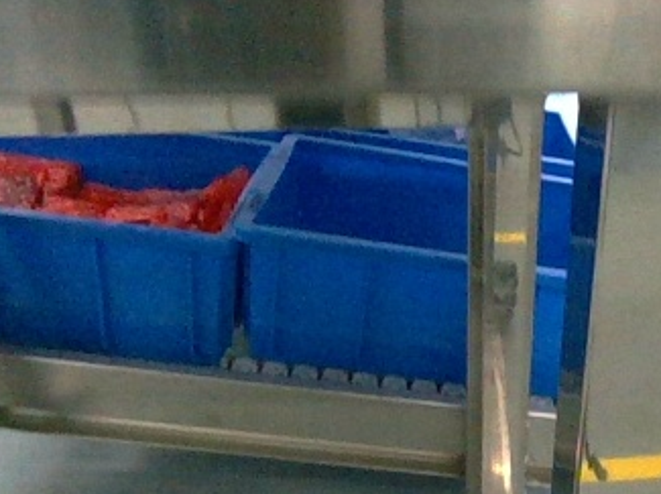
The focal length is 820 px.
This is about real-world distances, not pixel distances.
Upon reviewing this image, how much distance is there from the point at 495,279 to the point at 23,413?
571 millimetres

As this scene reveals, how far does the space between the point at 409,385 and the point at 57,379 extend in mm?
393

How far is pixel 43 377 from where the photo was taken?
948 millimetres

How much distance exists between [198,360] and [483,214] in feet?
1.292

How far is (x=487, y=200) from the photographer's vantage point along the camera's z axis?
750 mm

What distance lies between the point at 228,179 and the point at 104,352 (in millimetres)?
316

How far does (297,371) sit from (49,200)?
42.8 centimetres

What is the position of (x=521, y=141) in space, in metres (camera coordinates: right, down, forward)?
(0.164, -0.090, 0.700)

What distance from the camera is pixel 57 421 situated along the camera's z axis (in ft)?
3.190

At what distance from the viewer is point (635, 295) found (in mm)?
162

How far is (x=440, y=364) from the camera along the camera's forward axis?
0.962 meters

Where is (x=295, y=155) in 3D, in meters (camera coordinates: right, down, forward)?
(-0.043, -0.121, 1.154)

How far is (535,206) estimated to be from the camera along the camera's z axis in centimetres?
74.2

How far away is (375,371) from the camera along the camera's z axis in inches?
38.28

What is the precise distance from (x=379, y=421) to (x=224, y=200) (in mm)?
385

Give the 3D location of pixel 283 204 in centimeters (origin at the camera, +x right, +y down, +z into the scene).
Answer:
(-5.6, -5.1, 107.1)

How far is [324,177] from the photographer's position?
120.6cm

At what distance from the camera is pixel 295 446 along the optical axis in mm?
954
